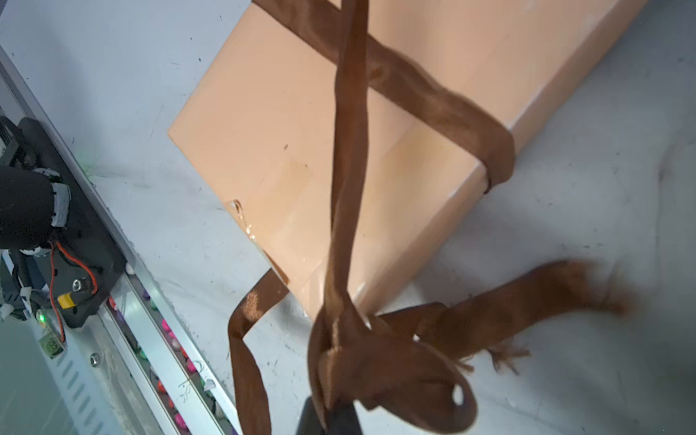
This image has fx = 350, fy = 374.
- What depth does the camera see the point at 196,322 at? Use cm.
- About 22.7 centimeters
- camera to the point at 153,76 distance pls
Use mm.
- About 267 millimeters
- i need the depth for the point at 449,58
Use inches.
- About 4.8 inches
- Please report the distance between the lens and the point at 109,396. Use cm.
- About 24.4 centimeters
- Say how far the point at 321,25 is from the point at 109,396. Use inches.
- About 10.9 inches
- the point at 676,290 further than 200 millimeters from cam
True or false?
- False
